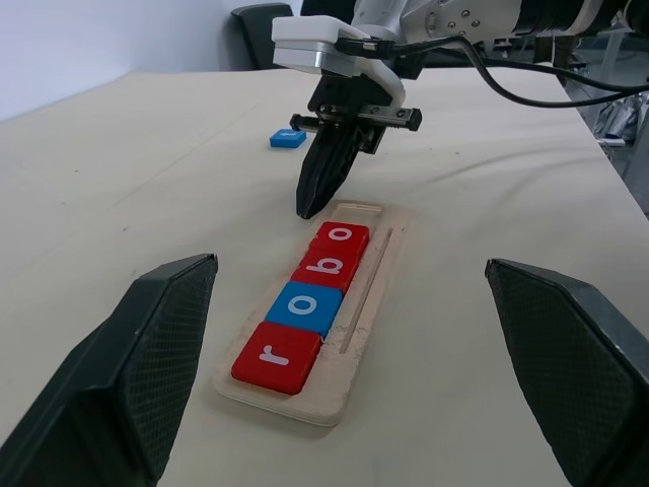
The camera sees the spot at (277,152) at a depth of 0.429 metres.
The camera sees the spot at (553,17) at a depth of 0.285 metres.
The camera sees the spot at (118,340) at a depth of 0.061 metres.
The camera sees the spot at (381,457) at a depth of 0.156 metres.
